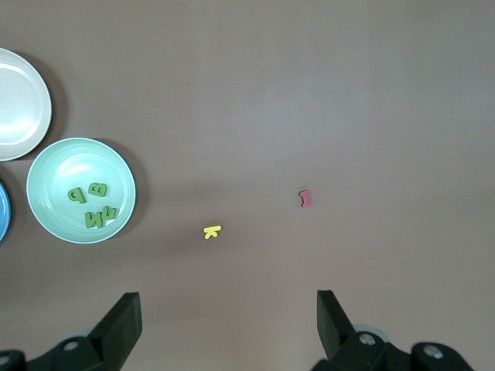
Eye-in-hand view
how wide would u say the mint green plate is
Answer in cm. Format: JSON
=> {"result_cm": 19.5}
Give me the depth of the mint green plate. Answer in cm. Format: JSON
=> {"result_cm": 56.3}
